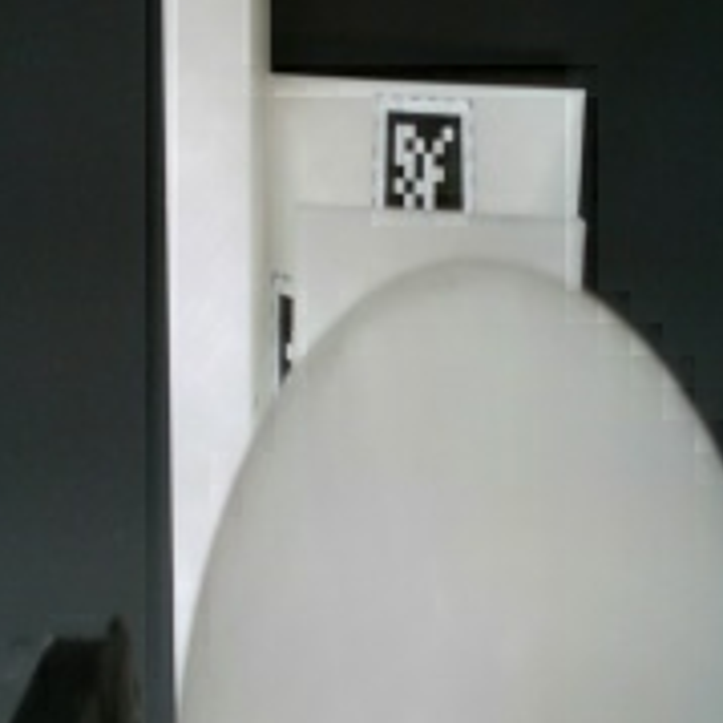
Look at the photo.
Question: Which of the spot at pixel 636,256 and the spot at pixel 244,111 is the camera farther from?
Answer: The spot at pixel 636,256.

Question: Going by depth from the camera, is the spot at pixel 86,329 the nearer one relative to the spot at pixel 228,224? True or false?
Answer: false

Question: Guess how far the spot at pixel 86,454 is from the lens. (in cm)
Answer: Its depth is about 19.5 cm.

Question: Is the camera more than 10 cm away from the spot at pixel 78,98? True or false?
Answer: true

Question: So how far is the spot at pixel 325,171 from the spot at pixel 78,98? (in cm)
Answer: About 7.4 cm.

Question: What's the length of the vector from the spot at pixel 86,329 to the spot at pixel 636,256? (in cm)
Answer: Roughly 16.2 cm.

Question: How distant is the spot at pixel 86,454 from the spot at pixel 228,224? (in cm)
Answer: It comes to 7.3 cm.

Question: What depth would a depth sensor at the camera report for the spot at pixel 325,171? (in cm)
Answer: 16.7 cm, roughly.

